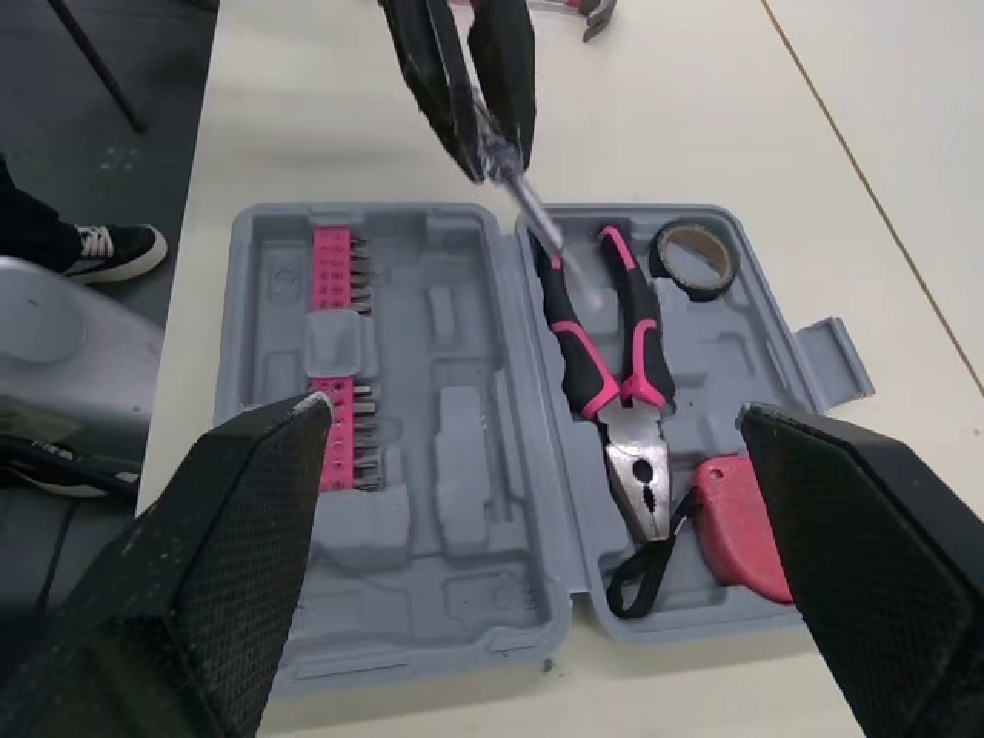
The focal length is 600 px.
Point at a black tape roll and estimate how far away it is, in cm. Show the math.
Location: (688, 237)
Edge pixels: (656, 237), (729, 283)
Size in pixels = √((729 - 656)² + (283 - 237)²) = 86 px
True size ≈ 4.2 cm
Depth = focal length × true size / size in pixels = 600 × 4.2 / 86 = 29.3 cm
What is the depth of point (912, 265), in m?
0.344
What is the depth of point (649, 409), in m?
0.249
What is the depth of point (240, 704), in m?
0.067
